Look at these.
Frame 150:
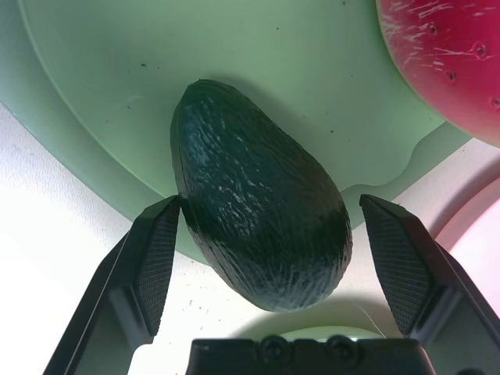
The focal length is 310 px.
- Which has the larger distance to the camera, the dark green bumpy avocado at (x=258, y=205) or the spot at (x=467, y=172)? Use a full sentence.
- Out of the dark green bumpy avocado at (x=258, y=205) and the spot at (x=467, y=172), the one further from the camera is the spot at (x=467, y=172).
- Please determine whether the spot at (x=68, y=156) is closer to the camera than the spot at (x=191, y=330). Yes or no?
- yes
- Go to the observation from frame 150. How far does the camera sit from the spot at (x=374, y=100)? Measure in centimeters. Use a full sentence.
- The spot at (x=374, y=100) has a depth from the camera of 14.9 cm.
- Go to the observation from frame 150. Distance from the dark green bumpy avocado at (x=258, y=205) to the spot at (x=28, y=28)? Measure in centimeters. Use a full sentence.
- The Euclidean distance from the spot at (x=28, y=28) to the dark green bumpy avocado at (x=258, y=205) measures 10.6 cm.
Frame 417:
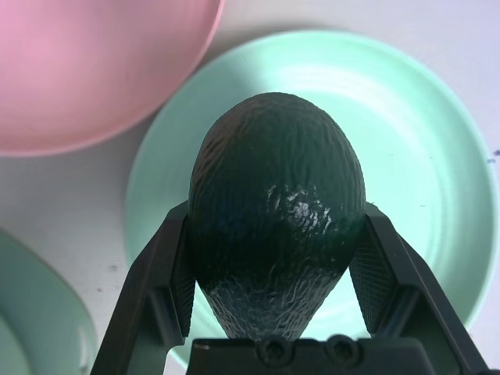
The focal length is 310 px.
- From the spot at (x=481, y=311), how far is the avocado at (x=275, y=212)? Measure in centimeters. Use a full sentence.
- Measured point to point, the spot at (x=481, y=311) and the avocado at (x=275, y=212) are 18.9 cm apart.
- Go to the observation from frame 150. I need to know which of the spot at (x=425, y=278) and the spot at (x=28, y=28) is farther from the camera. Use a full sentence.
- Depth comparison of the spot at (x=425, y=278) and the spot at (x=28, y=28): the farther is the spot at (x=28, y=28).
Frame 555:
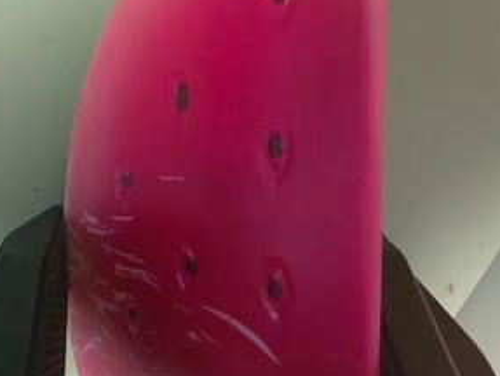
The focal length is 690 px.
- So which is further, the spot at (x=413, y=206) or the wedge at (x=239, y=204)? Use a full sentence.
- Ranking the spot at (x=413, y=206) and the wedge at (x=239, y=204) by depth, the farther comes out as the spot at (x=413, y=206).
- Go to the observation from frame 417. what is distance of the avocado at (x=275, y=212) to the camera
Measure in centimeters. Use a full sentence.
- In camera coordinates, the avocado at (x=275, y=212) has a depth of 8.1 cm.
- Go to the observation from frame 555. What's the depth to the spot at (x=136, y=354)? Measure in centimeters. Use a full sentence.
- The spot at (x=136, y=354) appears at a camera distance of 11.3 cm.
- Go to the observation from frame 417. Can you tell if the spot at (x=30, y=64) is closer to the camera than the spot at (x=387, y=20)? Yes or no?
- yes
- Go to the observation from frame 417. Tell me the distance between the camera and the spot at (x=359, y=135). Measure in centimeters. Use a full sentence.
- The depth of the spot at (x=359, y=135) is 17.9 cm.
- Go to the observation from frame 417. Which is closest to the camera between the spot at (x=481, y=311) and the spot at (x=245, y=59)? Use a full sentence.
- Of the spot at (x=481, y=311) and the spot at (x=245, y=59), the one in front from the camera's view is the spot at (x=245, y=59).
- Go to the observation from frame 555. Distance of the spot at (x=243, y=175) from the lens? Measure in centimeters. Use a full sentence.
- The spot at (x=243, y=175) lies at roughly 9.2 cm from the camera.
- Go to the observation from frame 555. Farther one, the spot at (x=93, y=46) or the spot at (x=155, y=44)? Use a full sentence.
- Of the spot at (x=93, y=46) and the spot at (x=155, y=44), the one sitting further away is the spot at (x=93, y=46).
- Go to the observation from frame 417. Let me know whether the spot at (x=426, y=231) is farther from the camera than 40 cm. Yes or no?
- no
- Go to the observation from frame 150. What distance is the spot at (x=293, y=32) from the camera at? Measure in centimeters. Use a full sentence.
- The distance between the lens and the spot at (x=293, y=32) is 13.0 cm.
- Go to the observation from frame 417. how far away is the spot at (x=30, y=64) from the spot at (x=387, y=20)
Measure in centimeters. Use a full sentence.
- As the crow flies, the spot at (x=387, y=20) to the spot at (x=30, y=64) is 19.5 cm.
